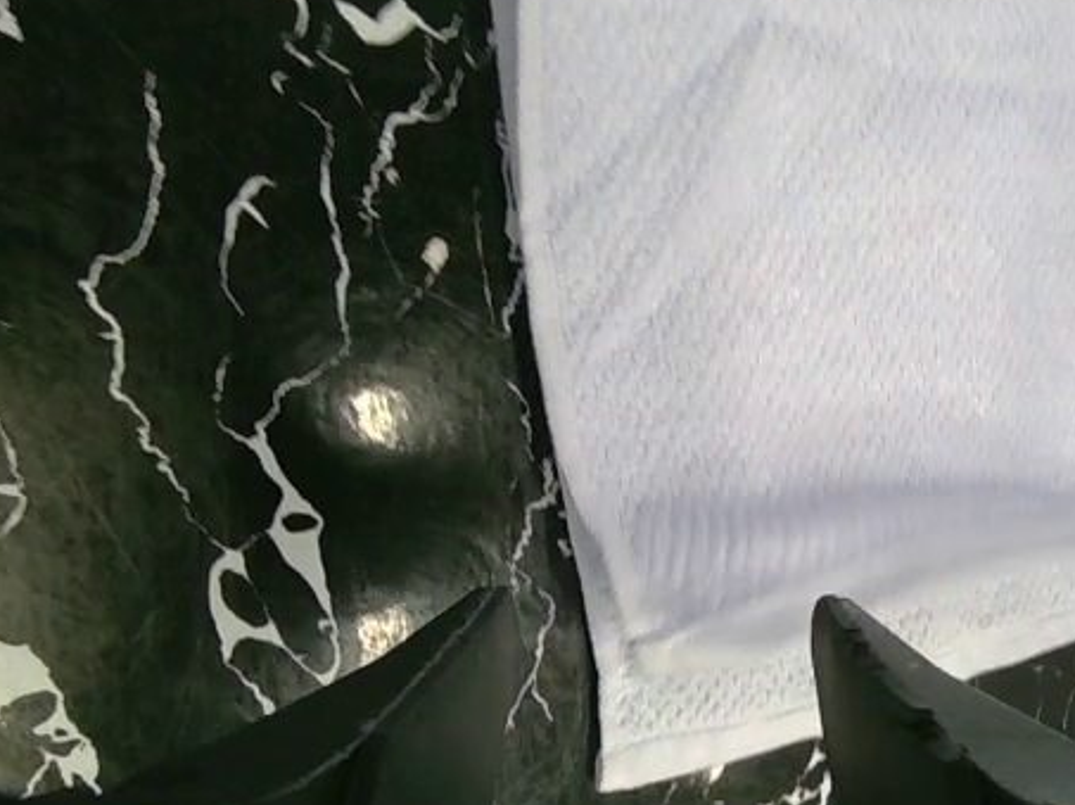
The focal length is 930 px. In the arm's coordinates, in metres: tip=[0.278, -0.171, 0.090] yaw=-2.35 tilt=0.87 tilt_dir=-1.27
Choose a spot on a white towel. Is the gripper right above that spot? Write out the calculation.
White towel: at (853, 181)
Going straight down, the gripper lands at: (494, 545)
Gap right in the picture ≈ 0.100 m
Gap up in the picture ≈ 0.095 m
Picture right, in the arm's axes = (cos(yaw), sin(yaw)) = (cos(-2.35), sin(-2.35)) = (-0.703, -0.711)
Picture up, in the arm's axes = (-sin(yaw), cos(yaw)) = (0.711, -0.703)
Move = gap right * picture right + gap up * picture up = 0.100 * (-0.703, -0.711) + 0.095 * (0.711, -0.703) = (-0.003, -0.138) m
Target = tip + move = (0.278, -0.171) + (-0.003, -0.138) = (0.275, -0.309) m
Distance to move = sqrt((-0.003)^2 + (-0.138)^2) = 0.138 m
Lined up (within 0.02 m)? 0.138 >= 0.02, so no
